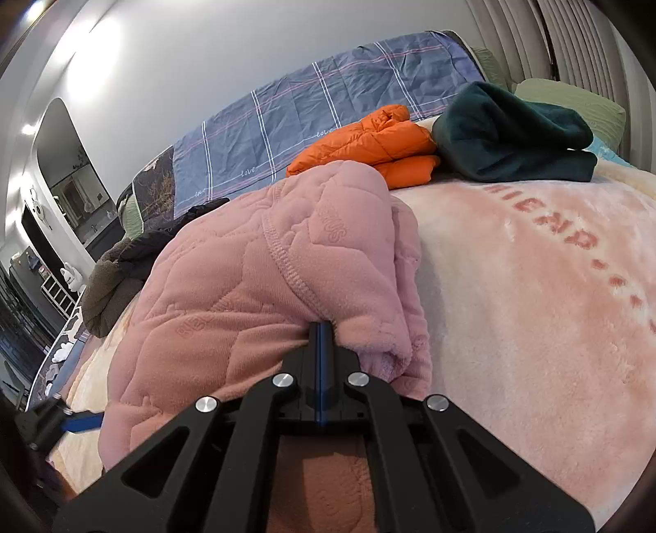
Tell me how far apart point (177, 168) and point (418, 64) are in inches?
49.43

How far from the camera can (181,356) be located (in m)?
0.097

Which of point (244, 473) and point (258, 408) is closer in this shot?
point (244, 473)

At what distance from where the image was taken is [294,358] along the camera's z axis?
9.6 cm

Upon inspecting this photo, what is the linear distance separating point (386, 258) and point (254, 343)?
78 millimetres

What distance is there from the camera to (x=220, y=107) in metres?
1.055

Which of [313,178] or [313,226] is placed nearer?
[313,226]

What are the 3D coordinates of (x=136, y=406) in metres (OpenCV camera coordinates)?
(-0.094, 0.069, 0.085)

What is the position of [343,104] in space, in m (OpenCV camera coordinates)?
(0.075, -0.655, 0.862)

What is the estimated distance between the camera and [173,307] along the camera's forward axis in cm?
11.2

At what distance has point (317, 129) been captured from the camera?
0.905m

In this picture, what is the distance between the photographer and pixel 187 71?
94.3 centimetres

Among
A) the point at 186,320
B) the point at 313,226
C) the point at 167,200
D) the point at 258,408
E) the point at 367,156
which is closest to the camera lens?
the point at 258,408

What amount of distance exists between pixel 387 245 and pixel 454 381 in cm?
8.5

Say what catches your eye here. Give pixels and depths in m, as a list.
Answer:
- folded dark green garment (516, 135): 0.219 m
- blue plaid sheet (308, 115): 0.906 m
- large pink quilted garment (254, 295): 0.115 m
- folded orange puffer jacket (377, 144): 0.300 m
- pink fleece blanket (533, 308): 0.116 m

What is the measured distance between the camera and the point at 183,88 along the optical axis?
1002 mm

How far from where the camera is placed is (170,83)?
3.211ft

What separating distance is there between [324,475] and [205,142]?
1328mm
